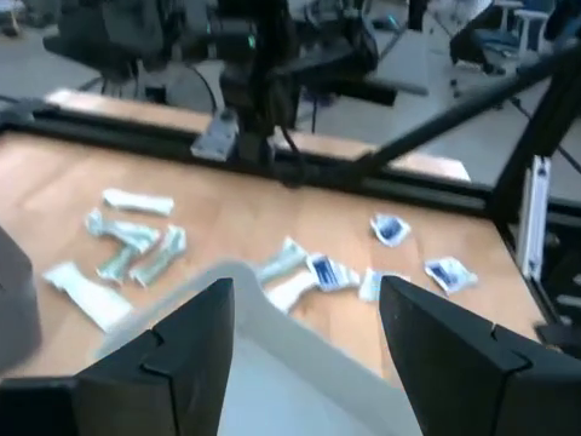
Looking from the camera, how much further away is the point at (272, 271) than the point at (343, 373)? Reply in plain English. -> The additional distance from the camera to the point at (272, 271), beyond the point at (343, 373), is 11.9 cm.
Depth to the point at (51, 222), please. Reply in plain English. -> The range from the camera to the point at (51, 222) is 41.9 cm.
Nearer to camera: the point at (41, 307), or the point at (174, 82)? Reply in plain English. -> Of the point at (41, 307) and the point at (174, 82), nearest the camera position is the point at (41, 307).
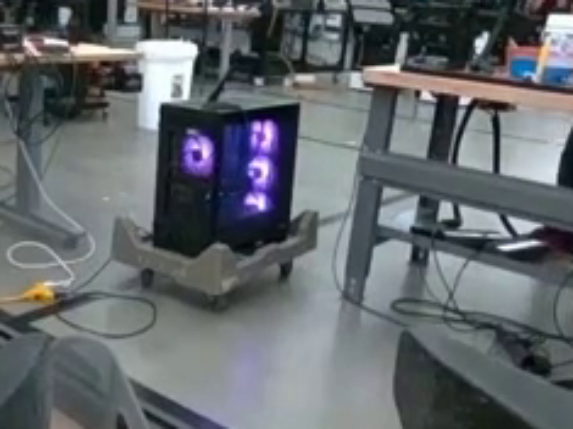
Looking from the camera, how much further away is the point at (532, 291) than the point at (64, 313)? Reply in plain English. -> The additional distance from the camera to the point at (532, 291), beyond the point at (64, 313), is 67.4 cm.
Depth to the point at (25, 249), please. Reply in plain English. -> The range from the camera to the point at (25, 249) is 300.9 cm.
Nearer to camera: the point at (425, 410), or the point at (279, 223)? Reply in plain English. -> Of the point at (425, 410) and the point at (279, 223), nearest the camera position is the point at (425, 410).
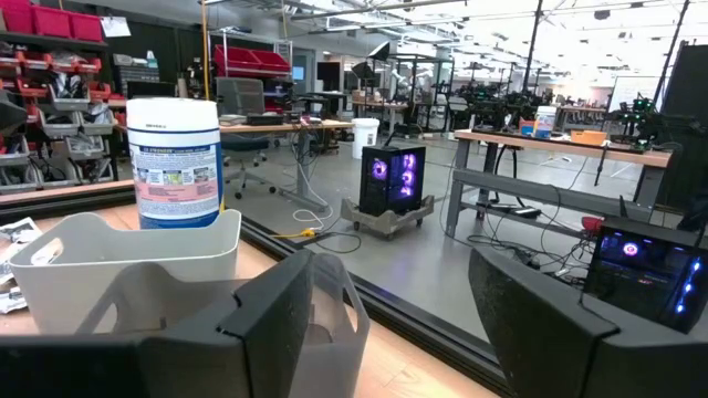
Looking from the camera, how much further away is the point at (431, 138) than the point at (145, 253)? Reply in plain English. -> The additional distance from the camera to the point at (431, 138), beyond the point at (145, 253), is 474.1 cm.
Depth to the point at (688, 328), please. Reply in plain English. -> The range from the camera to the point at (688, 328) is 160.4 cm.
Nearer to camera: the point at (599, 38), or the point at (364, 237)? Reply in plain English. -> Of the point at (599, 38) and the point at (364, 237), nearest the camera position is the point at (364, 237).
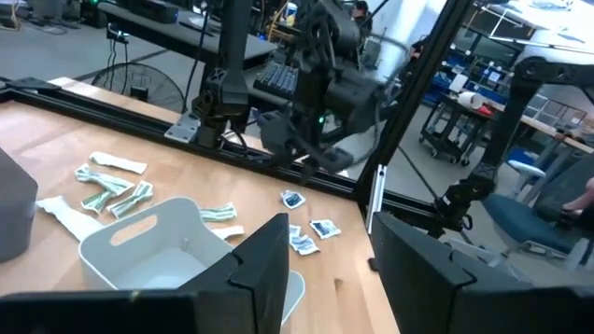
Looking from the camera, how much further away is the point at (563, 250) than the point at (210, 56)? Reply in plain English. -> The additional distance from the camera to the point at (563, 250), beyond the point at (210, 56), is 81.9 cm.
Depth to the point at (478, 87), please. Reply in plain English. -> The range from the camera to the point at (478, 87) is 393.5 cm.
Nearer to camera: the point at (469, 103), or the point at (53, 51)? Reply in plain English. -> Of the point at (469, 103) and the point at (53, 51), nearest the camera position is the point at (53, 51).
